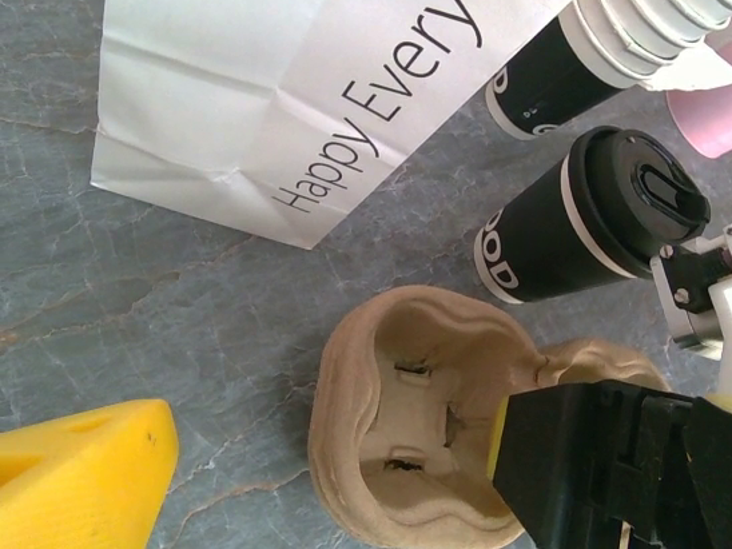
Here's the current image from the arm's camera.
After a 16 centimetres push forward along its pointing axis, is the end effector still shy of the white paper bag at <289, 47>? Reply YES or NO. NO.
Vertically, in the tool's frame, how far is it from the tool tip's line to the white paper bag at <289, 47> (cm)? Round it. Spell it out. Up five centimetres.
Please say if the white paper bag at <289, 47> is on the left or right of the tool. Left.
